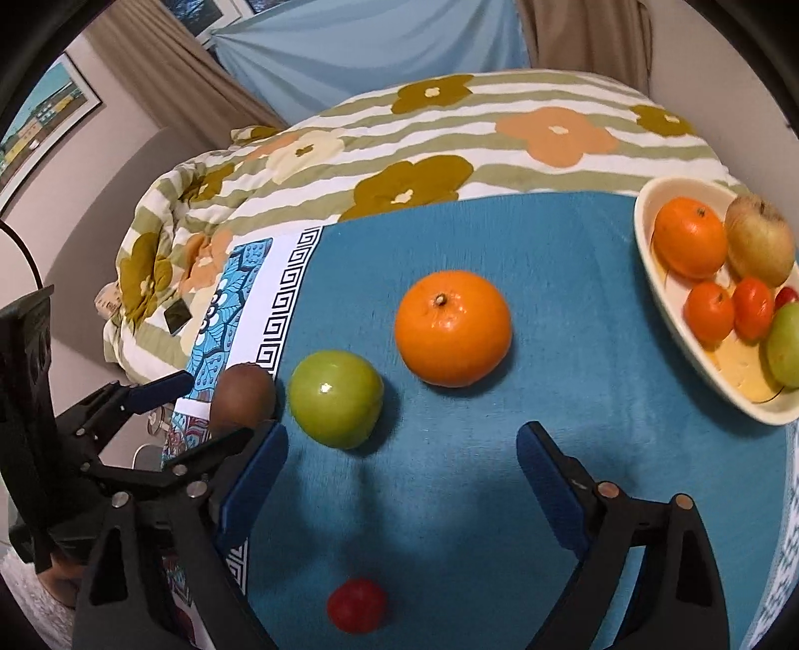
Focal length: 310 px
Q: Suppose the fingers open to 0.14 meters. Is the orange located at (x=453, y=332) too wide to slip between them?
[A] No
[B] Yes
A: A
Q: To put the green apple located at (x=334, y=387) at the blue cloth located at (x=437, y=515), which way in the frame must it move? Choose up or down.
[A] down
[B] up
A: A
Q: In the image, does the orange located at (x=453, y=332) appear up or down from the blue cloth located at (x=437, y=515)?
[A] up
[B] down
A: A
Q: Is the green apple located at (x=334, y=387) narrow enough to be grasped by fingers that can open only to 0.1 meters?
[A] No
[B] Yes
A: B
